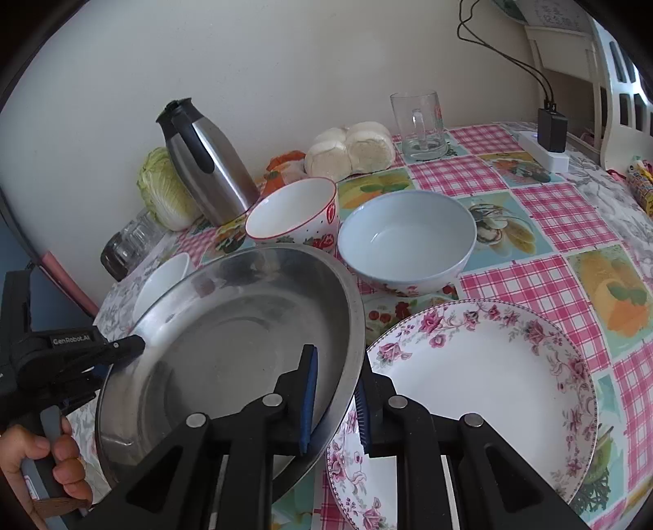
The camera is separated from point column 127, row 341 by 0.169 m.
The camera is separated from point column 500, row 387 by 0.133 m.
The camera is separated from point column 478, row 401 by 0.135 m.
